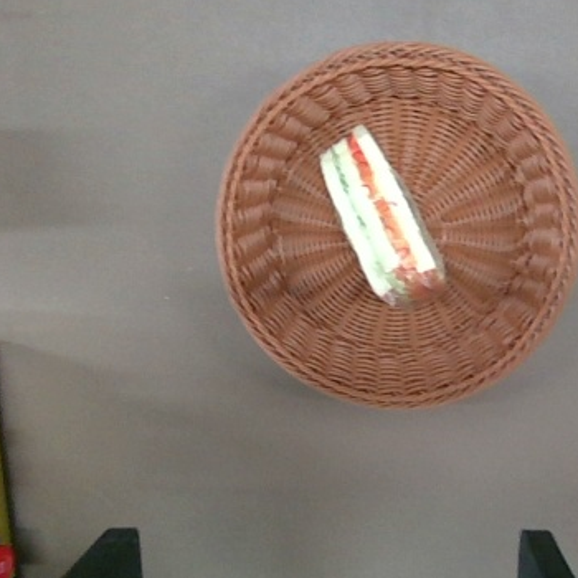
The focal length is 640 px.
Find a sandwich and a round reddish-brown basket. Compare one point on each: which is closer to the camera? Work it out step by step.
Sandwich: at (382, 217), depth: about 46.8 cm
Round reddish-brown basket: at (270, 283), depth: about 55.8 cm
Depths: 46.8 < 55.8
Closer to the camera: sandwich
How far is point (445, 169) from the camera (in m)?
0.54
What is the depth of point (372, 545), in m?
0.66
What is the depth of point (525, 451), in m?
0.62
